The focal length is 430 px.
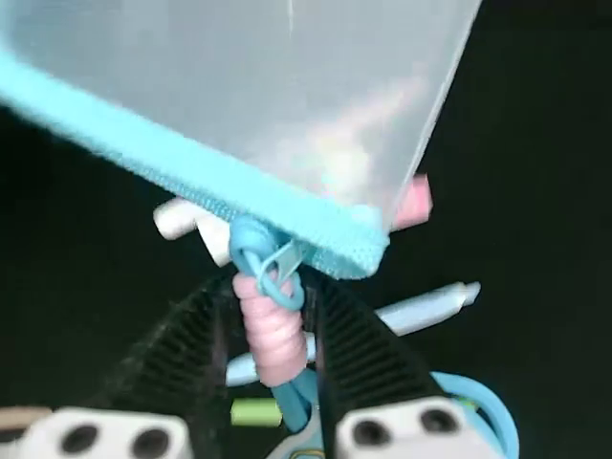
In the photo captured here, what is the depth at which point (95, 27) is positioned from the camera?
17.7 cm

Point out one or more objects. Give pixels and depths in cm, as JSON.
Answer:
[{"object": "pale blue pen", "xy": [430, 306], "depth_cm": 23.1}, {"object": "small pink block", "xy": [418, 201], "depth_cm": 21.6}, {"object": "white stick", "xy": [177, 218], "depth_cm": 19.3}]

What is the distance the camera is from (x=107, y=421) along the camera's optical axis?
74 millimetres

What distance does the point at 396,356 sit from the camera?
0.308 ft

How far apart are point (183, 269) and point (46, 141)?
0.079m

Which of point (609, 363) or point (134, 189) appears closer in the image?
point (134, 189)

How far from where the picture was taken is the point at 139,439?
7.2cm

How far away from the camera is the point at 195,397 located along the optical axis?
83 millimetres

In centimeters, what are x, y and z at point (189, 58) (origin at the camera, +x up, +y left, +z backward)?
(7.1, 4.8, -18.7)

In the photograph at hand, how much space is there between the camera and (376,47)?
0.662 feet

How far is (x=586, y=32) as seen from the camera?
219 mm

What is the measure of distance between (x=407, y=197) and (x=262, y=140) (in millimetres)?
77

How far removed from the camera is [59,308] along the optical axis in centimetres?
19.6

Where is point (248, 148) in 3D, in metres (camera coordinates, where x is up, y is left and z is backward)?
(0.034, 0.024, -0.199)

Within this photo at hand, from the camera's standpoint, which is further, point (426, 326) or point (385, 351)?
point (426, 326)

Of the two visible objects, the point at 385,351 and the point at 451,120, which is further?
the point at 451,120

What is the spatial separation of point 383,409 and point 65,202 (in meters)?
0.166

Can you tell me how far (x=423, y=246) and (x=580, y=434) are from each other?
17.2cm
